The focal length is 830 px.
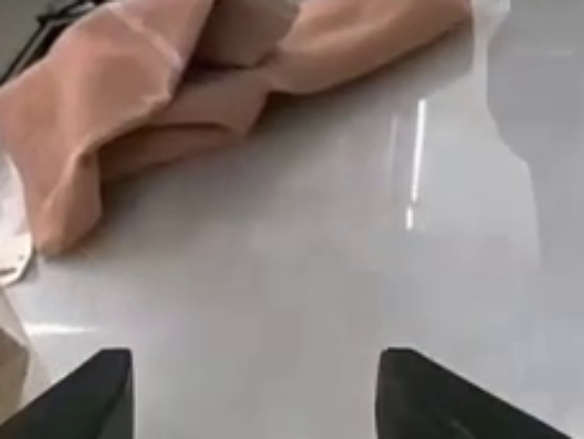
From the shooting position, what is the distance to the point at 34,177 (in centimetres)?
44.0

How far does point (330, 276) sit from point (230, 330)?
0.166 feet

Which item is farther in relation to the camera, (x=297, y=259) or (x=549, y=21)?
(x=549, y=21)

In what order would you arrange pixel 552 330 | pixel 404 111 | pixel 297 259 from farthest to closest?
pixel 404 111 > pixel 297 259 > pixel 552 330

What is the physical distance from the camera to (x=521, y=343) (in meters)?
0.321

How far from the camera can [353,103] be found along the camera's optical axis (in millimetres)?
473

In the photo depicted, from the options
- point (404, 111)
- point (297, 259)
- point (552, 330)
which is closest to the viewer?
point (552, 330)

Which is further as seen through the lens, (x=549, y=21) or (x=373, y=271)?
(x=549, y=21)

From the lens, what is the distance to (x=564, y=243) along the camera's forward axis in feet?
1.165

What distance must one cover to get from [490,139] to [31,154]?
0.240 meters

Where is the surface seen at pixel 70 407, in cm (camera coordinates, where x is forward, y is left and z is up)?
(8.2, 2.3, -1.9)

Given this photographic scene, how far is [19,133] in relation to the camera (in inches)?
17.78

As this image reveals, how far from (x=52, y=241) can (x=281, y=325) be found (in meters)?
0.147

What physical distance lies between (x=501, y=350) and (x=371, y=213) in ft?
0.337

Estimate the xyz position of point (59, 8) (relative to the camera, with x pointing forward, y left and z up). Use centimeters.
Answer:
(65.8, 18.9, 17.1)

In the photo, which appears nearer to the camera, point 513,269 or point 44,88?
point 513,269

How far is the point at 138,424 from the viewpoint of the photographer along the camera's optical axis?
335mm

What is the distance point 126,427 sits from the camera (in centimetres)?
9.0

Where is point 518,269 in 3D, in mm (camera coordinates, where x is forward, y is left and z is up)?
(350, -91, -21)

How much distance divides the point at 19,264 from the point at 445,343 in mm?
237

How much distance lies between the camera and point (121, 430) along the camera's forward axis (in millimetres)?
86

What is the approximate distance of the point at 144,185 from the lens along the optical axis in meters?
0.469

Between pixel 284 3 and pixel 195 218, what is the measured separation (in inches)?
5.07
